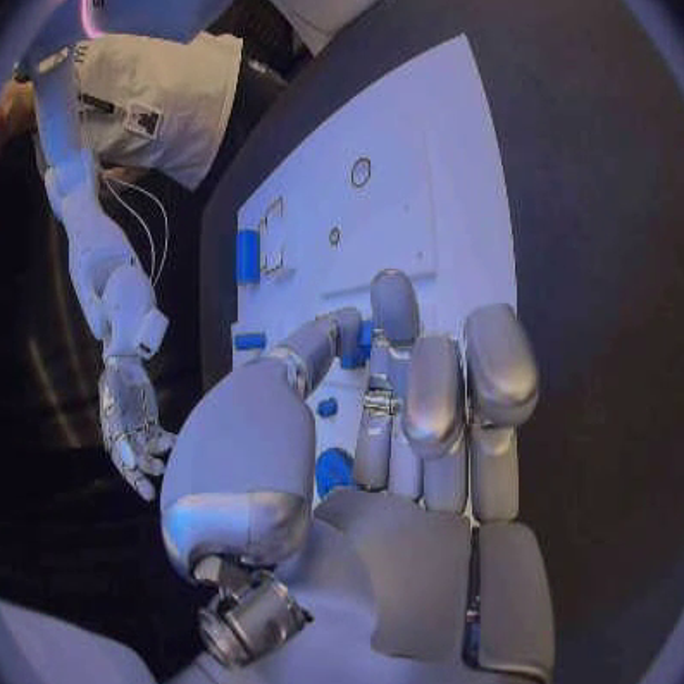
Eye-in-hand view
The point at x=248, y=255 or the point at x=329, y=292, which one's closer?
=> That's the point at x=329, y=292.
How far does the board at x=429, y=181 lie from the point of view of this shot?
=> It's about 14.8 cm away.
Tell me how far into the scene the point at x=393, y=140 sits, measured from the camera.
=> 16.3 cm from the camera.
